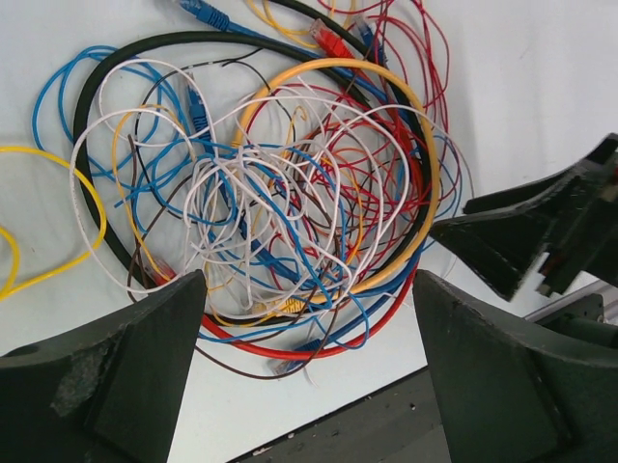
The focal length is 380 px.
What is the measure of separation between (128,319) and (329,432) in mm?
267

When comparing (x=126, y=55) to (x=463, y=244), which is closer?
(x=126, y=55)

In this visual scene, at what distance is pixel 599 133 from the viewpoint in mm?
516

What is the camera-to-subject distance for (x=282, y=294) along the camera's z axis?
10.30 inches

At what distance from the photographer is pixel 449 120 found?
371 mm

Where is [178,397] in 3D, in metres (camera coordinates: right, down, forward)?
(-0.042, 0.052, 0.118)

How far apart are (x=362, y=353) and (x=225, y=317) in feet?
0.431

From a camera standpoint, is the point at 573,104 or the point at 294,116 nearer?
the point at 294,116

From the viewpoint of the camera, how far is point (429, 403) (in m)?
0.366

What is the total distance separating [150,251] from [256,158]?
9.0 cm

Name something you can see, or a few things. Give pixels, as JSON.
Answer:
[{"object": "thick black cable", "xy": [126, 53]}]

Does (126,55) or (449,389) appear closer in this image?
(449,389)

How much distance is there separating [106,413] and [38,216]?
179 millimetres

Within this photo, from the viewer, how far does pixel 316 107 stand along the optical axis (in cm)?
29.3

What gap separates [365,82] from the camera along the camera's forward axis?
0.995 feet

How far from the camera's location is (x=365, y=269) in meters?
0.310

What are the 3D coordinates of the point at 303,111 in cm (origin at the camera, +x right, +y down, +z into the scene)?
(-0.7, -9.4, 28.8)

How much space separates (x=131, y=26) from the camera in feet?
0.754
